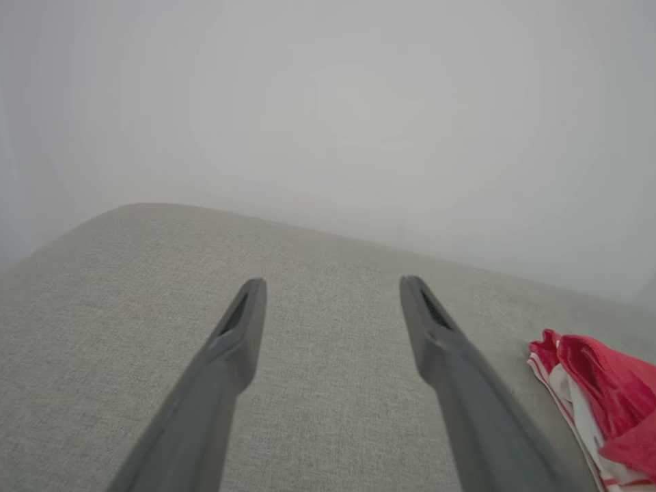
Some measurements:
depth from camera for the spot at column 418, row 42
17.0 in.
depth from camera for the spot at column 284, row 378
10.0 in.
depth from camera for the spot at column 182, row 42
18.0 in.
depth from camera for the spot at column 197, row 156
21.1 in.
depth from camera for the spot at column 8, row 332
10.4 in.
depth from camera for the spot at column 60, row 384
9.1 in.
